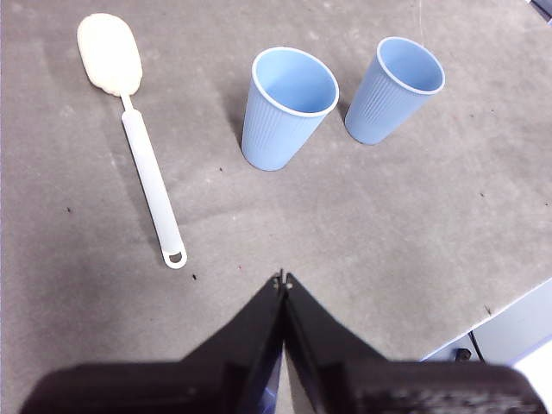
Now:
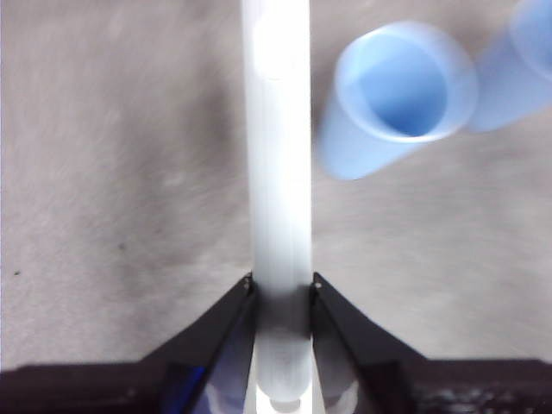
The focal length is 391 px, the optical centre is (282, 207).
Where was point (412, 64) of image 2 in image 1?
[306, 75]
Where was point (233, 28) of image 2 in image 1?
[173, 58]
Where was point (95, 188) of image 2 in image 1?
[47, 163]
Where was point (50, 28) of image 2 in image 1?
[17, 44]
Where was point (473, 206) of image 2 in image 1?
[364, 195]
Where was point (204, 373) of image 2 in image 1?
on the gripper
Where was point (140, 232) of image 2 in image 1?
[86, 199]
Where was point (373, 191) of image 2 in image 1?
[287, 180]
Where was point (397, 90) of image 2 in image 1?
[298, 98]
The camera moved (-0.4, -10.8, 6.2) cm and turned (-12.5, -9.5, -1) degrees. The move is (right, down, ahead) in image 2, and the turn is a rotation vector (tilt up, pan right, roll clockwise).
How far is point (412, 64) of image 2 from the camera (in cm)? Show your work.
Same point in image 1: (306, 75)
Lens distortion: small
With the camera's turn undone = (306, 75) rotated by (12.5, 9.5, 1) degrees = (382, -34)
Parallax in y = -34 − 64 = -98 px
Pixels from centre = -34 − 207 = -241 px
Depth = (focal length × move down − pixels from centre × move ahead) ÷ parallax = (391 × (-10.8) − (-241) × 6.2) ÷ (-98) = (-4222.8 − (-1494.2)) ÷ (-98) = -2728.6 ÷ (-98) = 27.8 cm
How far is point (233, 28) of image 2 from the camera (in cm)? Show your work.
Same point in image 1: (173, 58)
Lens distortion: small
With the camera's turn undone = (173, 58) rotated by (12.5, 9.5, 1) degrees = (236, -45)
Parallax in y = -45 − 28 = -73 px
Pixels from centre = -45 − 207 = -252 px
Depth = (focal length × move down − pixels from centre × move ahead) ÷ parallax = (391 × (-10.8) − (-252) × 6.2) ÷ (-73) = (-4222.8 − (-1562.4)) ÷ (-73) = -2660.4 ÷ (-73) = 36.4 cm
